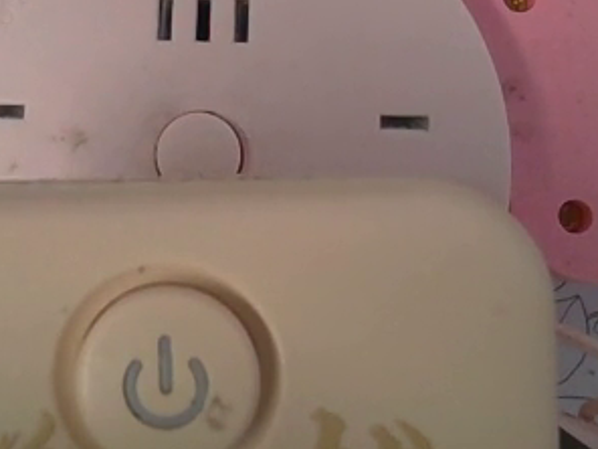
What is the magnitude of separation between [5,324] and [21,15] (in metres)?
0.091

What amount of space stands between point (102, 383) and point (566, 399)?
0.132 meters

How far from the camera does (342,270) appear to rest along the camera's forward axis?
6.5 cm

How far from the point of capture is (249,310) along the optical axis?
2.49 inches

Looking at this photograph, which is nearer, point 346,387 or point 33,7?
point 346,387

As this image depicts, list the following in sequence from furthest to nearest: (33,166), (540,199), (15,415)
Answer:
(540,199)
(33,166)
(15,415)

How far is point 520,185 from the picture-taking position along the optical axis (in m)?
0.159

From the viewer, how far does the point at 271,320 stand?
6.3 cm

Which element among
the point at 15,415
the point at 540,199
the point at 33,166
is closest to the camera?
the point at 15,415

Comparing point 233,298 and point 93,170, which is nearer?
point 233,298

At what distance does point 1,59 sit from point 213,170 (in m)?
0.040

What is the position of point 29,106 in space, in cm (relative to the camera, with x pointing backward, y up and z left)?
(-13.7, 1.9, 4.4)

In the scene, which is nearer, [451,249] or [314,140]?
[451,249]

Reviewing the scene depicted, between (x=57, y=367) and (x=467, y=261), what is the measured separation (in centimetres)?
3.1

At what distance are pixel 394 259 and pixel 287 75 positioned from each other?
0.080m

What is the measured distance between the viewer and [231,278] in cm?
6.3

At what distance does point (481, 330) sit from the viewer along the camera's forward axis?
0.067 meters

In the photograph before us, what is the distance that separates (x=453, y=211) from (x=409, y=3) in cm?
8.4

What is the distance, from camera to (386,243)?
0.065m

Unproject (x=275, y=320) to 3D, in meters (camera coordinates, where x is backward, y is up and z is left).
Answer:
(-0.063, -0.007, 0.002)

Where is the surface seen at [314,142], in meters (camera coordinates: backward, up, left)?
(-0.139, 0.013, -0.002)

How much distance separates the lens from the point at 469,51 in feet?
0.469

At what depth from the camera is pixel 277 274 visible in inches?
2.50
